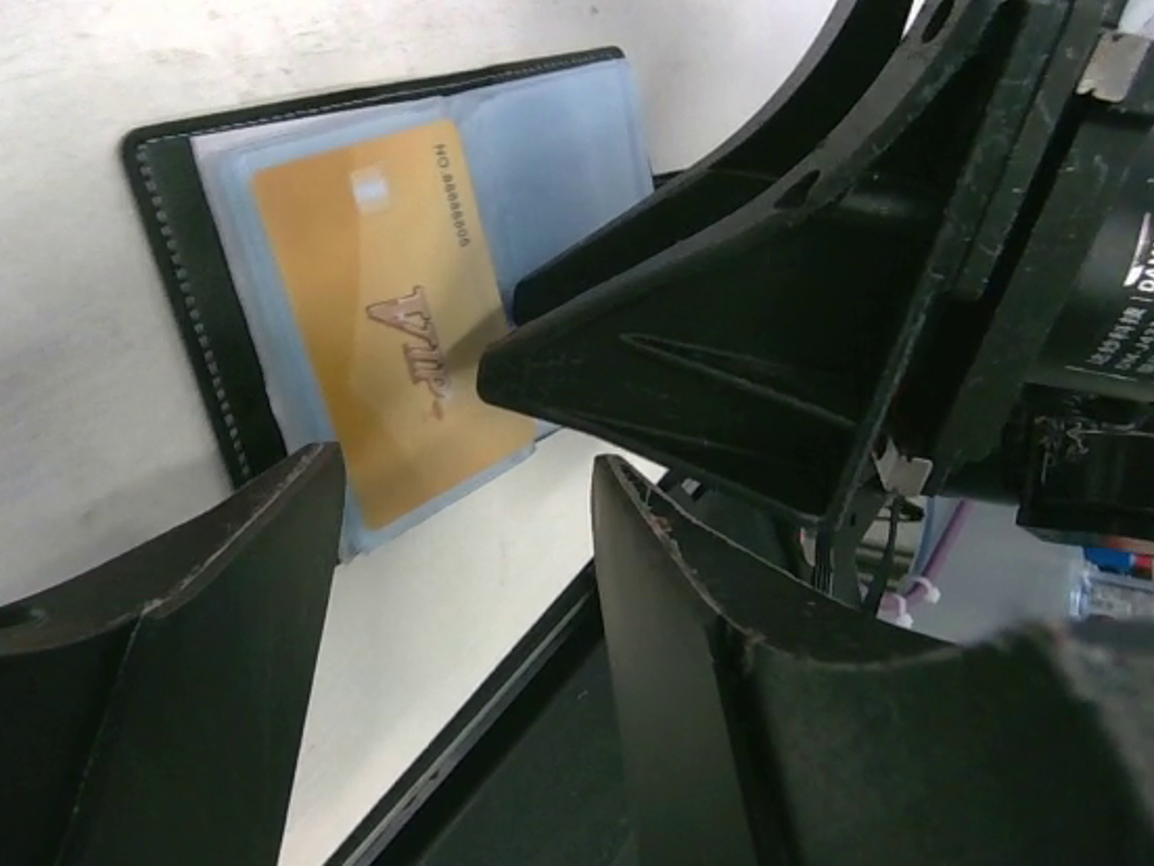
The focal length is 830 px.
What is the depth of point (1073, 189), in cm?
13.1
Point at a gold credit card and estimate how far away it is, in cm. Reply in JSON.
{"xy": [373, 226], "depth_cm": 18.9}
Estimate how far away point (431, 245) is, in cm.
19.9
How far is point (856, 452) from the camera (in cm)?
15.3
